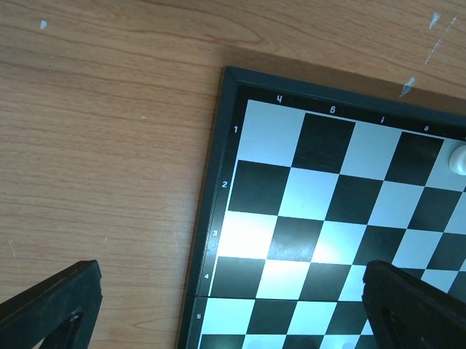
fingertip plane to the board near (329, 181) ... 8.3 cm
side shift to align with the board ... 5.8 cm to the right
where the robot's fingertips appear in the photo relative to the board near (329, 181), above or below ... below
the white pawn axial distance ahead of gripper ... 9.2 cm
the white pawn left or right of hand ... right
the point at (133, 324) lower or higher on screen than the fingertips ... lower
